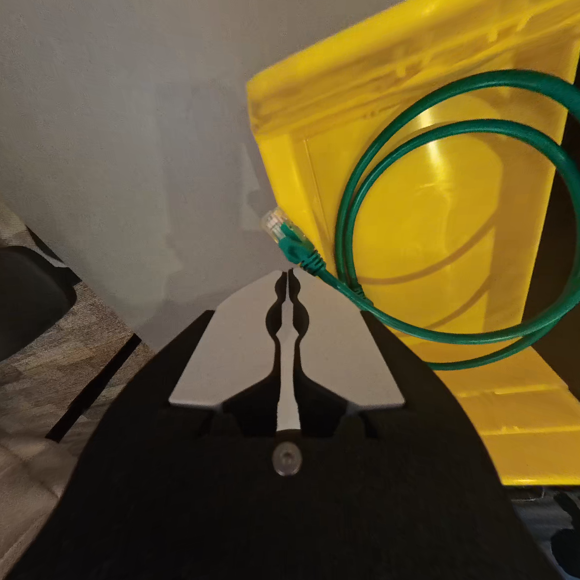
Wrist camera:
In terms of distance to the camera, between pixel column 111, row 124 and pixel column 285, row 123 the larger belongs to pixel column 111, row 124.
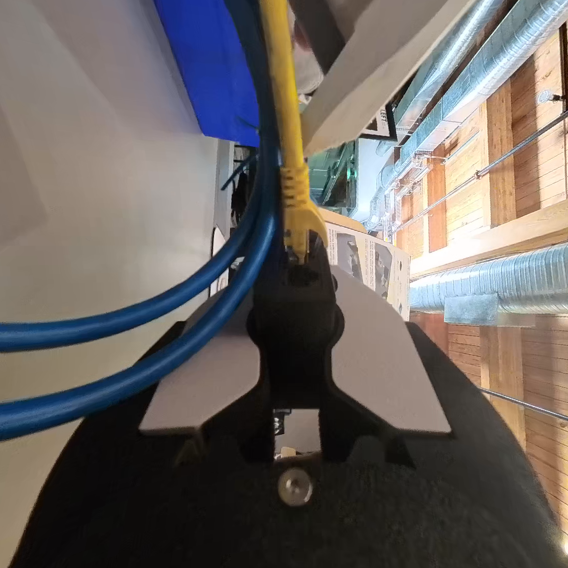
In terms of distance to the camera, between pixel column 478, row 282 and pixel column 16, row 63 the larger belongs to pixel column 478, row 282.
